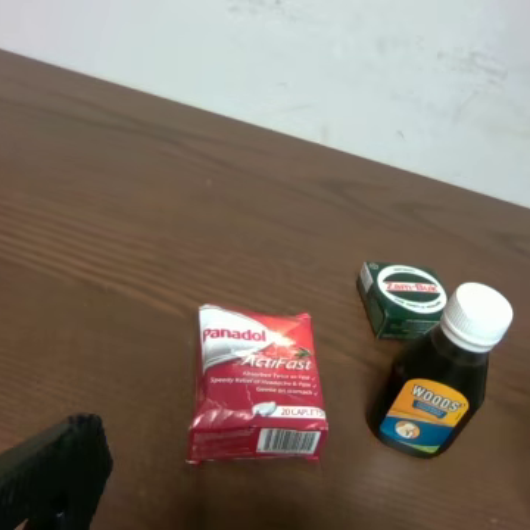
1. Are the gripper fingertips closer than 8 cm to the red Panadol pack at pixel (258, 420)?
no
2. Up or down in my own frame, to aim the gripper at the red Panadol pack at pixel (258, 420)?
down
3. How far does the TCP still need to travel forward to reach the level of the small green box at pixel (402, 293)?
roughly 243 mm
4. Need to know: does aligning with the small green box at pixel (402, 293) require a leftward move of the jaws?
no
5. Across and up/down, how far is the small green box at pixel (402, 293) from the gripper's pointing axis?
right 60 mm and down 104 mm
